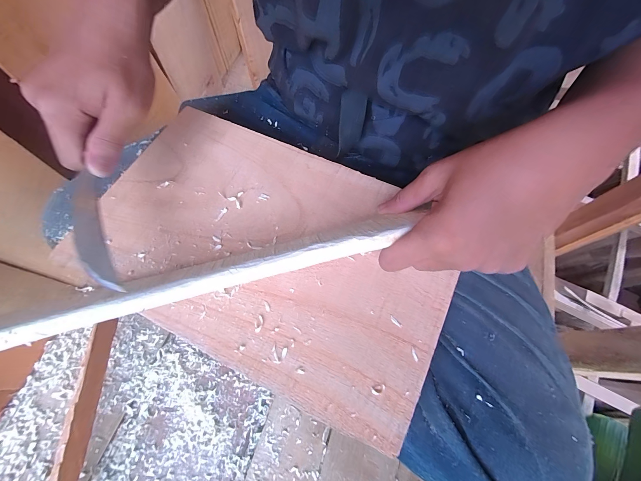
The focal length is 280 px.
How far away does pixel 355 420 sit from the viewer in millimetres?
190

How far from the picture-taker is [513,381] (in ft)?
0.66

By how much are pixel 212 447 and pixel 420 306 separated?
33.9 cm

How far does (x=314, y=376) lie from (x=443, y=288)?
124mm

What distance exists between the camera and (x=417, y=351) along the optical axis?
0.685ft

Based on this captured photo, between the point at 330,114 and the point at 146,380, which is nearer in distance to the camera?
the point at 330,114

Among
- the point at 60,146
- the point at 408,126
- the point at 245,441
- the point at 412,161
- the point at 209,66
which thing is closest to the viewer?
the point at 60,146

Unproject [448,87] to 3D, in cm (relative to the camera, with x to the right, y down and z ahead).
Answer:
(9.7, -11.5, 21.2)

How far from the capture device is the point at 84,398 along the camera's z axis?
334 mm

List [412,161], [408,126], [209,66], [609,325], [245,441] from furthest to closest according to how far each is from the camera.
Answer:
[609,325] > [209,66] > [245,441] > [412,161] > [408,126]

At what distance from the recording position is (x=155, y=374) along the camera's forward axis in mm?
388

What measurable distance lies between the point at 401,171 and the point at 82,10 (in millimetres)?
301

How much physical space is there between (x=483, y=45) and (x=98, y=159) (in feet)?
0.90

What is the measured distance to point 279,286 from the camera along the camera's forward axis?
23.1 cm

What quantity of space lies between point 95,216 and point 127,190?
90 millimetres

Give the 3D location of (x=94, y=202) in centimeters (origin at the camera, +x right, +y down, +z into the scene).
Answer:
(-16.1, -2.7, 19.9)

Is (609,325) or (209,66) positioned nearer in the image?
(209,66)

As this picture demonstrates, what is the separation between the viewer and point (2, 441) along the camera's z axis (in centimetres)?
35.1

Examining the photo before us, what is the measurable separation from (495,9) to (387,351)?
22.7 centimetres

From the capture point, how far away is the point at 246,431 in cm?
36.9

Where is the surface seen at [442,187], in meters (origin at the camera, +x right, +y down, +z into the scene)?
(0.085, -0.037, 0.195)

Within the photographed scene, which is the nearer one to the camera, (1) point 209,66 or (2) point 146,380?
(2) point 146,380

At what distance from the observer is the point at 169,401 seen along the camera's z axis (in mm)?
380
